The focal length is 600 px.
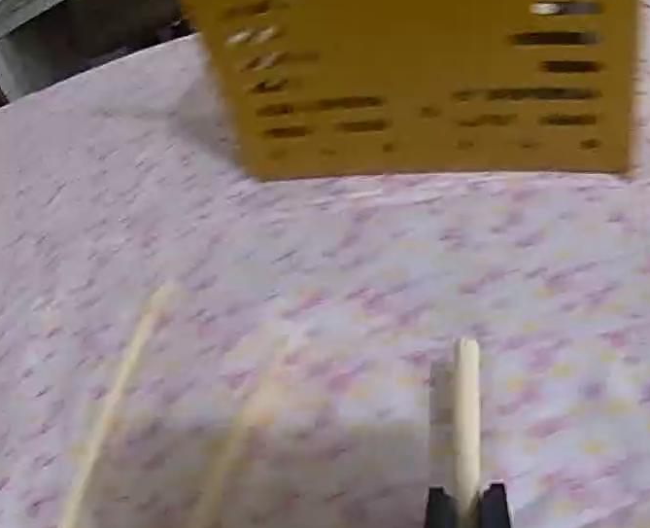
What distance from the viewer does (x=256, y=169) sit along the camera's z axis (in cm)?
24.5

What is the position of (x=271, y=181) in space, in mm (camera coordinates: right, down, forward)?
(-23, -34, 247)

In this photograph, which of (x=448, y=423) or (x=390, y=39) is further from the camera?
(x=390, y=39)

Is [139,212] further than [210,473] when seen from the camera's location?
Yes

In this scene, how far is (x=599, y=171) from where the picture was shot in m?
0.199

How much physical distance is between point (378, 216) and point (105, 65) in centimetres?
31.1

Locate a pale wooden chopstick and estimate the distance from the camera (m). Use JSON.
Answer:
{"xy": [464, 407], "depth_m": 0.134}

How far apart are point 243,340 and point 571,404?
3.99 inches

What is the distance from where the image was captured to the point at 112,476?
16.7 centimetres

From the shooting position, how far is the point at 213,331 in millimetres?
195

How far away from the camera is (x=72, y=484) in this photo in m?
0.169

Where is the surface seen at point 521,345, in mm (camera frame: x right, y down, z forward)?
(54, 22, 158)

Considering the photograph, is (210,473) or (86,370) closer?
(210,473)

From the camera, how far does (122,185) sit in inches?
10.97

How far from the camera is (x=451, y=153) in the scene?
214 mm

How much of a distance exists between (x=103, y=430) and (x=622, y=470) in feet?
0.507

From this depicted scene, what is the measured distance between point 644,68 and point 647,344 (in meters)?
0.157

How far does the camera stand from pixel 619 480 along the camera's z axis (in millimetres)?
123
